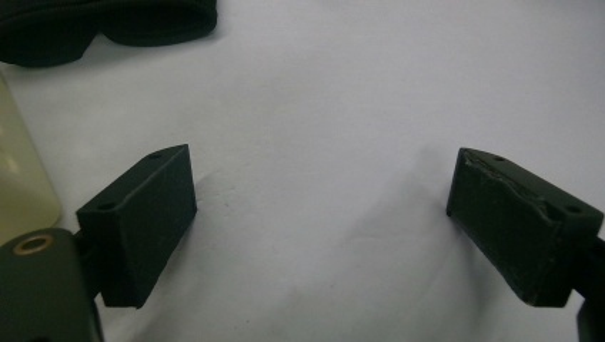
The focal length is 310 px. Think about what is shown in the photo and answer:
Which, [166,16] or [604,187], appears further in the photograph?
[166,16]

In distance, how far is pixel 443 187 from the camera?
0.352ft

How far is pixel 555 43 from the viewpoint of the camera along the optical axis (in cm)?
14.1

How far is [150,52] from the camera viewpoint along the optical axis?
0.425 feet

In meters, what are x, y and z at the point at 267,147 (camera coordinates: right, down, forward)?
(-0.013, -0.009, 0.112)

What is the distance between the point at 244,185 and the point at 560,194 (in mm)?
84

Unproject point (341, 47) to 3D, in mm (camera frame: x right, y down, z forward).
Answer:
(17, -54, 134)

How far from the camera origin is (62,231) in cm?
6.2

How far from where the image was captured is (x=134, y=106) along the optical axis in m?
0.12

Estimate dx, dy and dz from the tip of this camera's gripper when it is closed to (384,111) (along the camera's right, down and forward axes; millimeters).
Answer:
(22, -25, 9)

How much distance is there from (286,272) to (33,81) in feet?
0.41

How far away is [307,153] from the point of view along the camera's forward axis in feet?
0.36

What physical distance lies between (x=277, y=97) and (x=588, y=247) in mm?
100

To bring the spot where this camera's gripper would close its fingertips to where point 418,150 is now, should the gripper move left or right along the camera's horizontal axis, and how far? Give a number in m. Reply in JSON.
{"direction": "right", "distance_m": 0.033}

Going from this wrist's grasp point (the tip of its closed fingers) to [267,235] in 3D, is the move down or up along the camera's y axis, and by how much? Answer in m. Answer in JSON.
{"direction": "down", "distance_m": 0.018}

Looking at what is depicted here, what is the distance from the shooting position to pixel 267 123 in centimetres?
11.6

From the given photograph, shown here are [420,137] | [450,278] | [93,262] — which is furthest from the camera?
[420,137]

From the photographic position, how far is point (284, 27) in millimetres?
138

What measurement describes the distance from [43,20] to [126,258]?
11.0cm

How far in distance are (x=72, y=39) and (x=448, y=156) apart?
0.16 metres

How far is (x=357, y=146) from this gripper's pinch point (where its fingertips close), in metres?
0.01

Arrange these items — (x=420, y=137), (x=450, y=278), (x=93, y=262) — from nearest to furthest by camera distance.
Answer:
(x=93, y=262) < (x=450, y=278) < (x=420, y=137)

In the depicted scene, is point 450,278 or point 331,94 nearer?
point 450,278

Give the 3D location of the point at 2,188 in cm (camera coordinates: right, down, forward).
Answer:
(-7.5, 0.4, 7.7)

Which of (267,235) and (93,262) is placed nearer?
(93,262)

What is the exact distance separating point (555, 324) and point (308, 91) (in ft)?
0.36

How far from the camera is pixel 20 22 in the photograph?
0.11 metres
